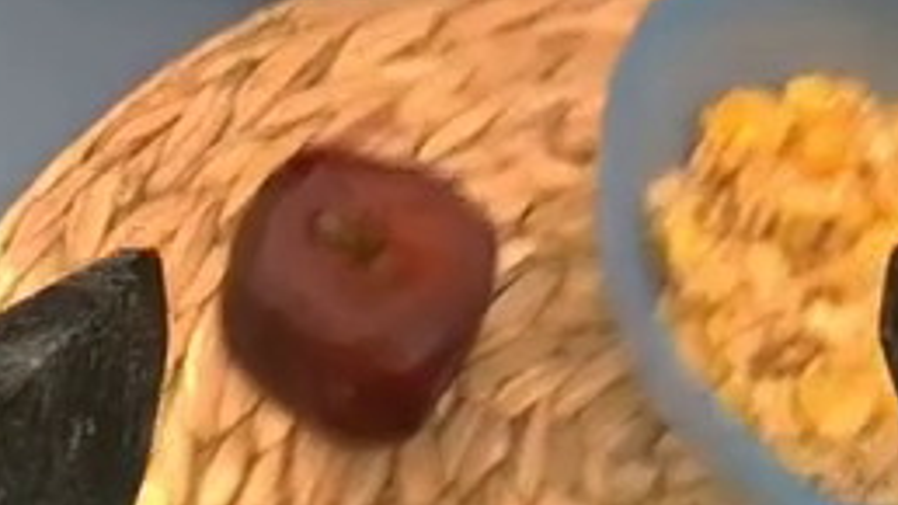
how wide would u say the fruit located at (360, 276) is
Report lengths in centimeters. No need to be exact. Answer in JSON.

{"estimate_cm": 5}

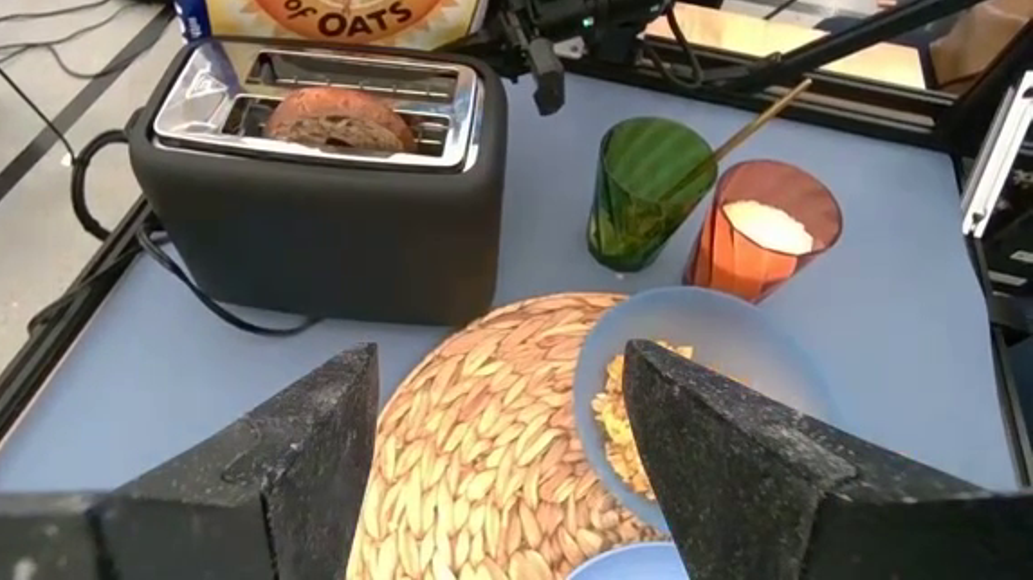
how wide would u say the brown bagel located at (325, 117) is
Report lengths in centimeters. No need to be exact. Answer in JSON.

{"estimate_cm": 3}

